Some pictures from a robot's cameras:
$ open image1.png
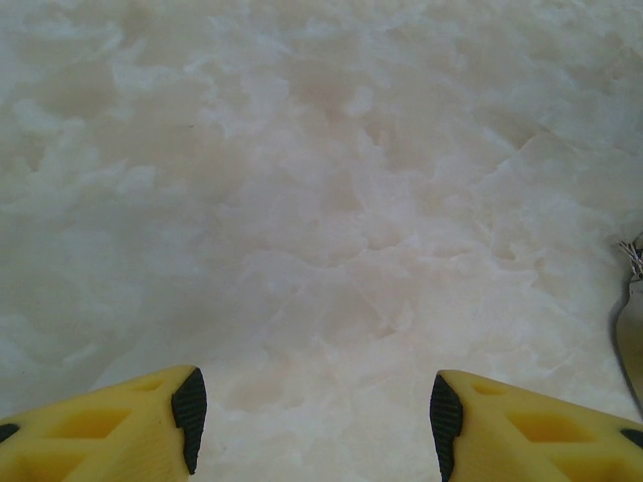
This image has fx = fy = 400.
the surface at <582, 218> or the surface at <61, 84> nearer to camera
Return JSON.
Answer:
{"result": "surface at <61, 84>"}
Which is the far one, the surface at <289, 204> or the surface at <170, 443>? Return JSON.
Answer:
{"result": "surface at <289, 204>"}
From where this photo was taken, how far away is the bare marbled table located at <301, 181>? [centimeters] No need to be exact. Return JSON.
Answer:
{"result_cm": 21}
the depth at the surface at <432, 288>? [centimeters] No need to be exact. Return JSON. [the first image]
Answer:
{"result_cm": 21}
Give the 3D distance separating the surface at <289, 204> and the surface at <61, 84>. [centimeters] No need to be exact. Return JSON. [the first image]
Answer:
{"result_cm": 14}
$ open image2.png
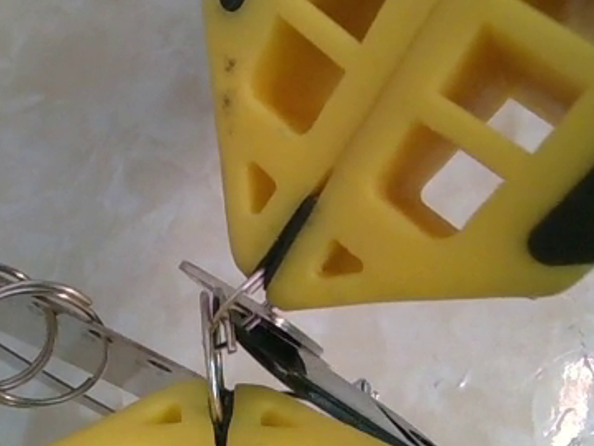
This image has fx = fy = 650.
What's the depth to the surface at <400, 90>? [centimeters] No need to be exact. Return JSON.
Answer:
{"result_cm": 7}
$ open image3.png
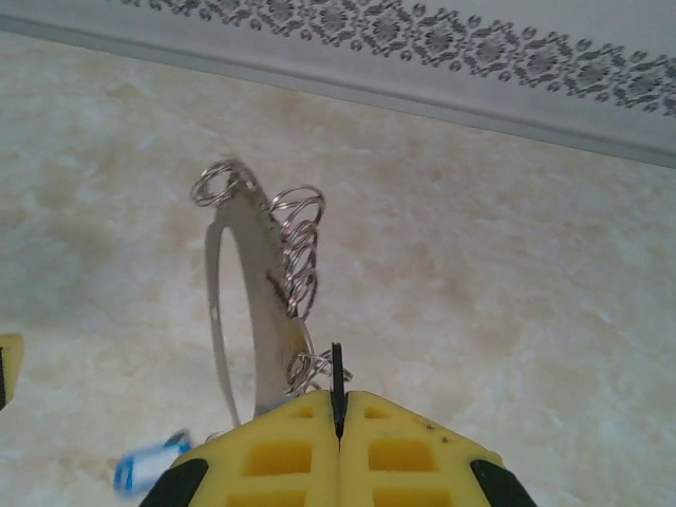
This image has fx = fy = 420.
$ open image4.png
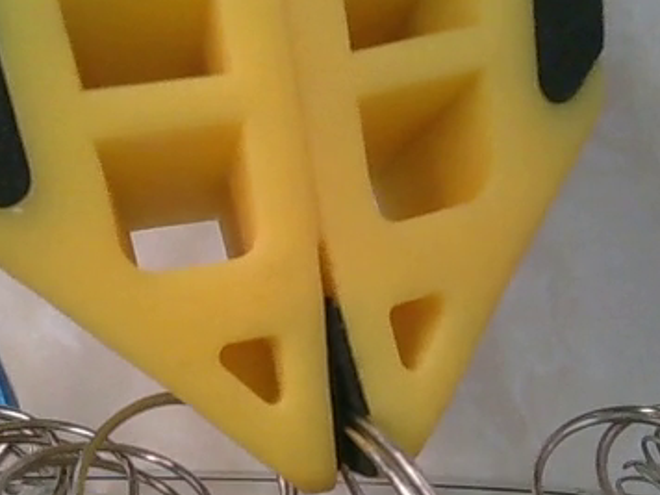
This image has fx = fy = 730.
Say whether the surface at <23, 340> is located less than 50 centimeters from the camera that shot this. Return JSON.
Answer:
{"result": true}
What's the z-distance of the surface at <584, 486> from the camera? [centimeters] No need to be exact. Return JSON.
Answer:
{"result_cm": 19}
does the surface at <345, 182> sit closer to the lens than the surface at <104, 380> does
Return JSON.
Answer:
{"result": true}
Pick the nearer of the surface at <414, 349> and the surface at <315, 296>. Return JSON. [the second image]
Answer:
{"result": "surface at <315, 296>"}
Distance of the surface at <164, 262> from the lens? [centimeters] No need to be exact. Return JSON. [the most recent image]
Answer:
{"result_cm": 20}
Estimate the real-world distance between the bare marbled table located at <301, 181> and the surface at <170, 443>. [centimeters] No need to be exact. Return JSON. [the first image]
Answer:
{"result_cm": 16}
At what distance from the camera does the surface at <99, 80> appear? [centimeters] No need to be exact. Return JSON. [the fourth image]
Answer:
{"result_cm": 6}
